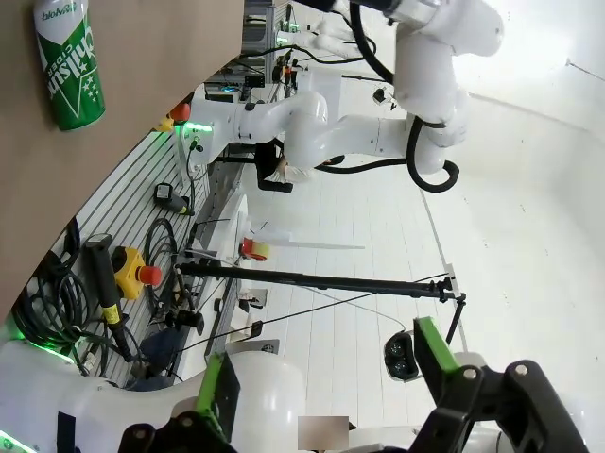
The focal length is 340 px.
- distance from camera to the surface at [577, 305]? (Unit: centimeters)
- About 239.6 centimeters from the camera.
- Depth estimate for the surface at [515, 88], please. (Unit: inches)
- About 133.0 inches from the camera.
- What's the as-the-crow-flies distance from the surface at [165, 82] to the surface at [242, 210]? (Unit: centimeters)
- The distance is about 76.8 centimeters.
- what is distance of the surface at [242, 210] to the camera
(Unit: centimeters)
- Depth: 129.6 centimeters.
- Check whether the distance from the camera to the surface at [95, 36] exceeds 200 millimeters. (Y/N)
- Y
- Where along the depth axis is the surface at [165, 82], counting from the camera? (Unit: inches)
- Approximately 21.8 inches.
